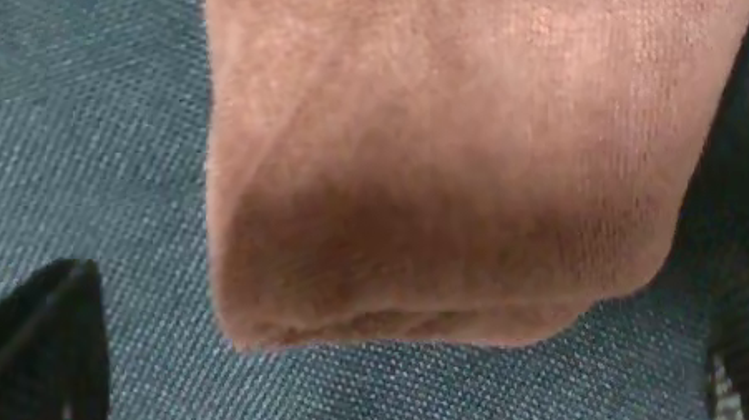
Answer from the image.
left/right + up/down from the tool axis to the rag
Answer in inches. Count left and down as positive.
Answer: [-0.5, -0.8]
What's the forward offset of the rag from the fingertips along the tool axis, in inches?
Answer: 1.7
